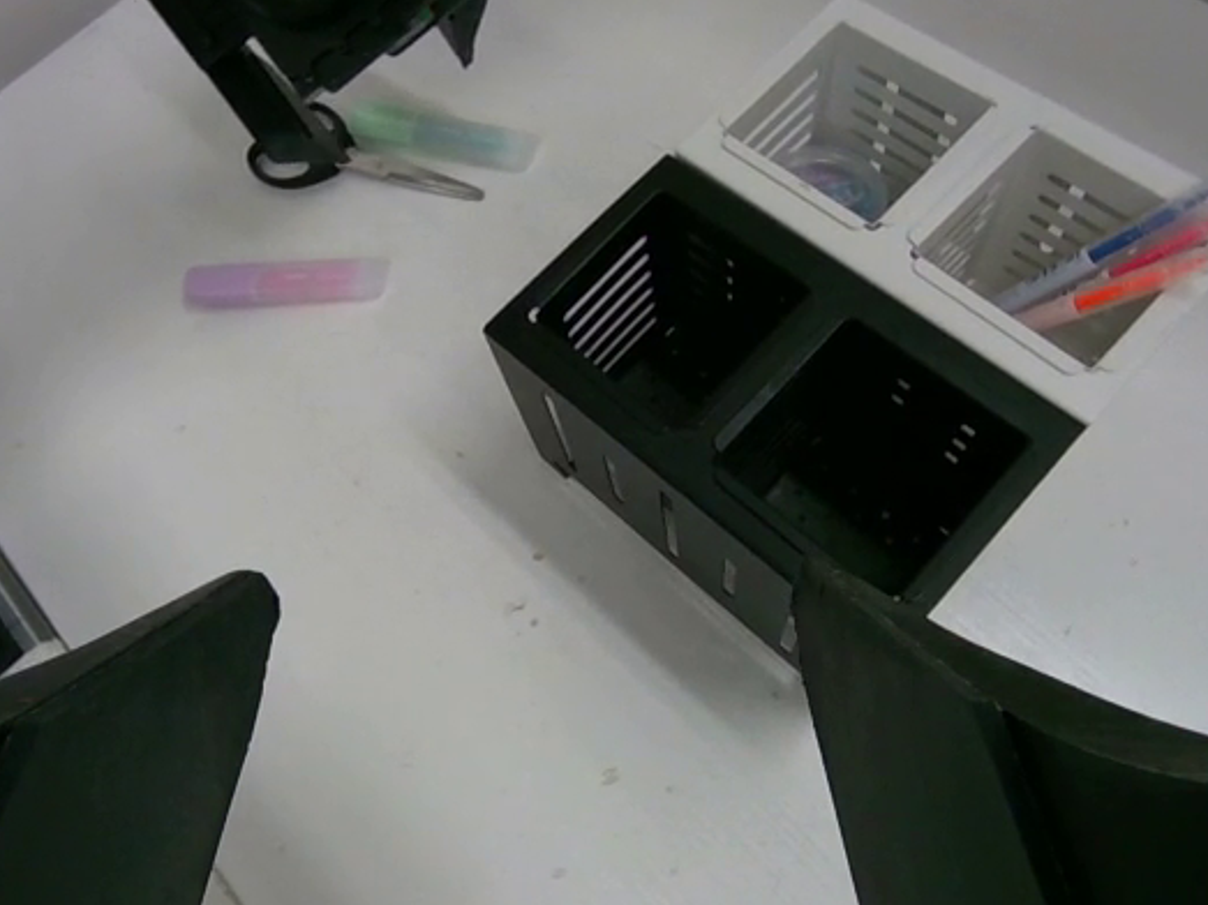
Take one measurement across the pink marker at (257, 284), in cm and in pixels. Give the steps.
True size: about 11.8 cm
Opposite edges: (185, 288), (386, 279)
Apparent size = sqrt((386 - 185)^2 + (288 - 279)^2) = 201 px
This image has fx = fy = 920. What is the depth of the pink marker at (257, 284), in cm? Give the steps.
Distance from the camera = focal length * true size / apparent size = 920 * 11.8 / 201 = 54.0 cm
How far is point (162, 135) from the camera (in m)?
0.596
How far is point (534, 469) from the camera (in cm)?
46.6
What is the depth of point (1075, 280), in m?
0.346
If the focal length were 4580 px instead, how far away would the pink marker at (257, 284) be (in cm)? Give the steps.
Distance from the camera = focal length * true size / apparent size = 4580 * 11.8 / 201 = 268.9 cm
